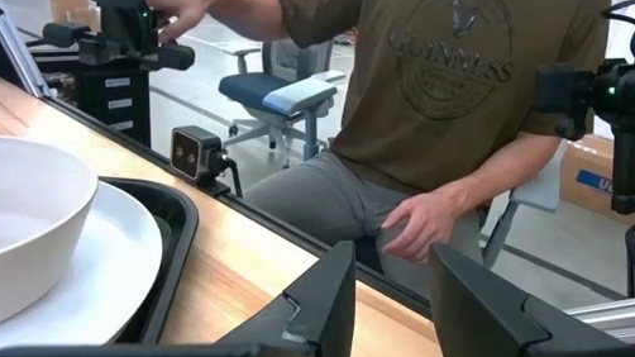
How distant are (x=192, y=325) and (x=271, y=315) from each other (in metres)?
0.238

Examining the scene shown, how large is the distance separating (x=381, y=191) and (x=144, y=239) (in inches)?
17.15

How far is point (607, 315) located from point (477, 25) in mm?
411

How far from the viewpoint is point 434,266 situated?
0.095m

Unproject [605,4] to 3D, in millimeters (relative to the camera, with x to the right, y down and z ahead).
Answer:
(367, -222, 490)

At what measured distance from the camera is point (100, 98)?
30.39 inches

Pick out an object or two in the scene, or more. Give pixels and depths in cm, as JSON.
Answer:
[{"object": "person", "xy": [453, 108], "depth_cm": 57.9}]

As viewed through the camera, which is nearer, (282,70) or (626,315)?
(626,315)

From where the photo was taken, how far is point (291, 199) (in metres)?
0.663

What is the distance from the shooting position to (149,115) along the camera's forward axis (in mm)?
852

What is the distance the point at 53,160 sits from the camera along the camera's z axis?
310 millimetres

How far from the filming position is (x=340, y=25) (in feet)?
2.197

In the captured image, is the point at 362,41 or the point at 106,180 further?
the point at 362,41

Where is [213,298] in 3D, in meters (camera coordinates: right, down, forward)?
(-0.075, 0.087, 0.304)

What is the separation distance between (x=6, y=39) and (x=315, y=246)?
55.8 centimetres

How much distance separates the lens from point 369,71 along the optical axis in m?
0.635

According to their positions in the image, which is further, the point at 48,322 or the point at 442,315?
the point at 48,322

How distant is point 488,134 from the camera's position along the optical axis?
58.2 cm
